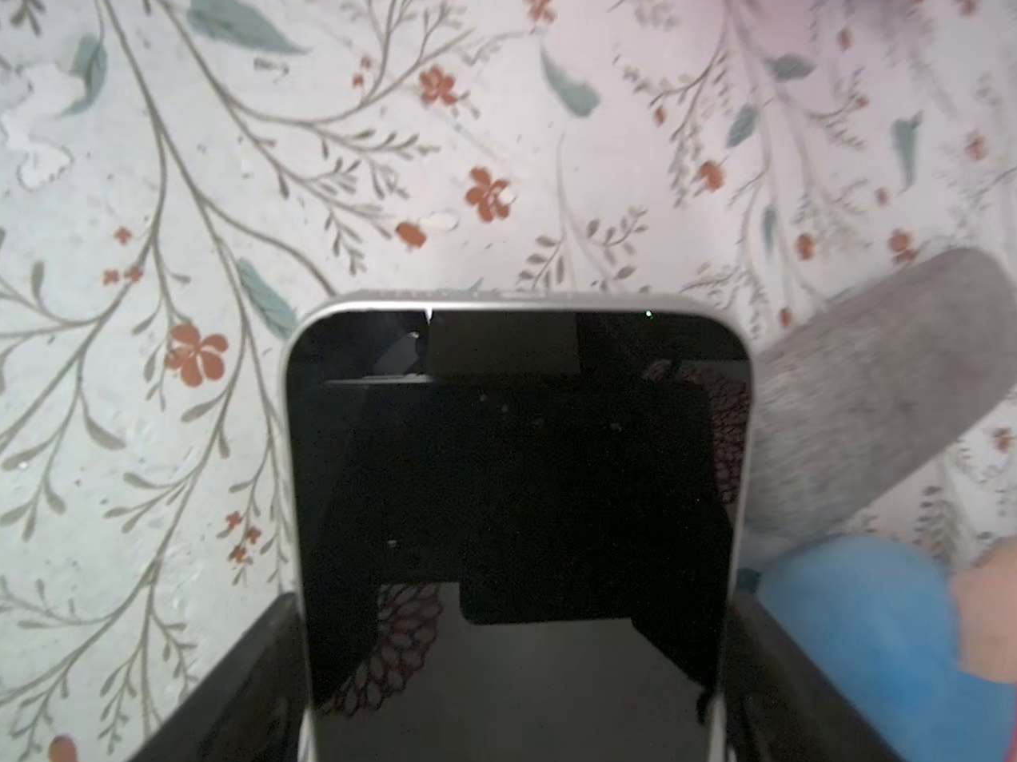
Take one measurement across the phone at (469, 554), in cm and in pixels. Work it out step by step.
Actual size ~ 8.5 cm
Endpoints: (298, 554), (735, 554)
Size in the image = 735 - 298 = 437 px
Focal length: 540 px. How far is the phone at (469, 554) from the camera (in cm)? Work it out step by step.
Distance = focal length * actual size / size in the image = 540 * 8.5 / 437 = 10.5 cm
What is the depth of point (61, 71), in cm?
14.0
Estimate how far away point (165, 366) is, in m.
0.144
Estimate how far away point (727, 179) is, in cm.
22.0
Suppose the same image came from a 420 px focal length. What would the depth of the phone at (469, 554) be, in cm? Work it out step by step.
Distance = focal length * actual size / size in the image = 420 * 8.5 / 437 = 8.2 cm
